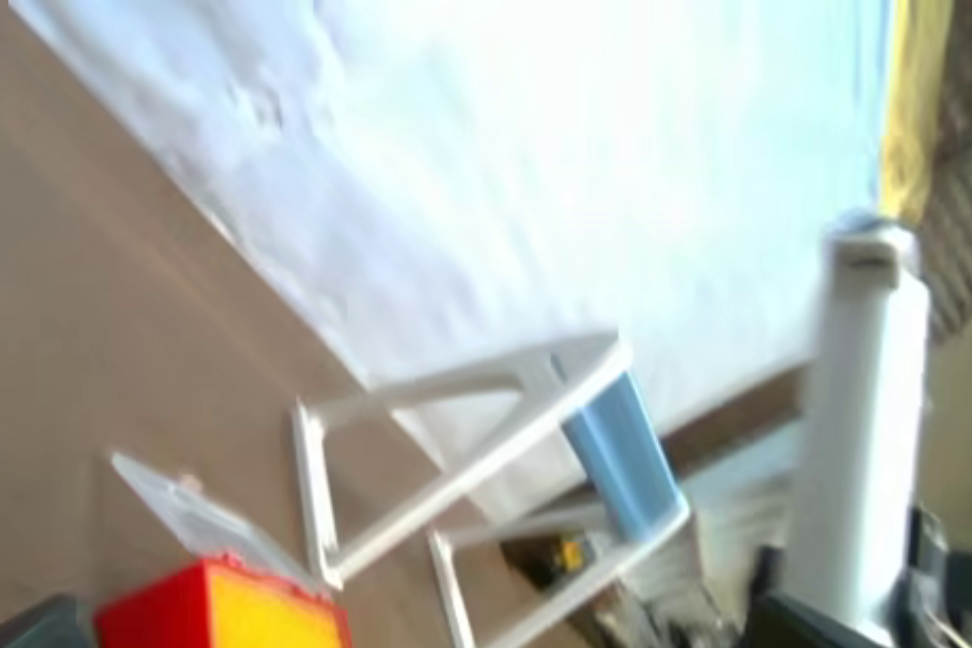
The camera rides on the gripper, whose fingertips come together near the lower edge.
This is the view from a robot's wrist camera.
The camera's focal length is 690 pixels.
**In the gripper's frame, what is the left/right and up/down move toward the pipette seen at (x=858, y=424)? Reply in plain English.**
Go 16.4cm right and 5.5cm down.

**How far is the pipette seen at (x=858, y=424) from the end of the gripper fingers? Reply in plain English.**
I'd put it at 23.9cm.

